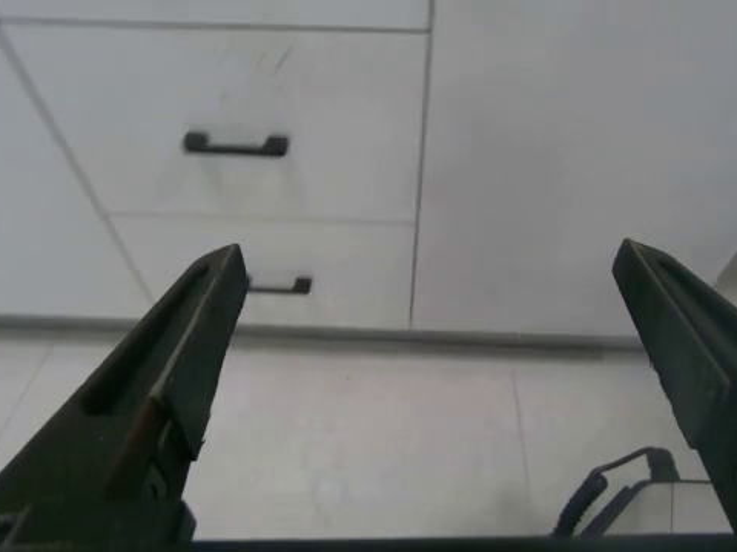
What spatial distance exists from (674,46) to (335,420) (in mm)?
620

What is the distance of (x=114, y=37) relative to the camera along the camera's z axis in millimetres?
445

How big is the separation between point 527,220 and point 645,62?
0.646ft

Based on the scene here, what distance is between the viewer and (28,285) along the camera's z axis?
724 millimetres

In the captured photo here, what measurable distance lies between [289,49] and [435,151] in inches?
6.54

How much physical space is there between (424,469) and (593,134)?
49.6 centimetres

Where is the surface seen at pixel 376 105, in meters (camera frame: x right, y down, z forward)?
(0.008, -0.161, 0.471)

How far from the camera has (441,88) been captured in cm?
45.3

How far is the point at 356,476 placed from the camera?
0.70m

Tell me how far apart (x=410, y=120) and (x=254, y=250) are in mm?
267

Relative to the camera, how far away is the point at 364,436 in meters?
0.74

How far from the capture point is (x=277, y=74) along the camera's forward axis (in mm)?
456

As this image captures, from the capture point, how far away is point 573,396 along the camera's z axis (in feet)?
2.51

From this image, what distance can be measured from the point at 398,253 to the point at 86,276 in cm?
42.9

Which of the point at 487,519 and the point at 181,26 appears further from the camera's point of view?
the point at 487,519

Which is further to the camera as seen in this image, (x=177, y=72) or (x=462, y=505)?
(x=462, y=505)

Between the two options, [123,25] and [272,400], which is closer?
[123,25]

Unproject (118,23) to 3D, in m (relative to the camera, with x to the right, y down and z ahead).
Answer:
(-0.211, -0.215, 0.435)

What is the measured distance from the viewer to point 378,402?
30.24 inches

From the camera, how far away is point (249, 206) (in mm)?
579

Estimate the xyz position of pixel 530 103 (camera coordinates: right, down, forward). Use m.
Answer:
(0.151, -0.161, 0.458)
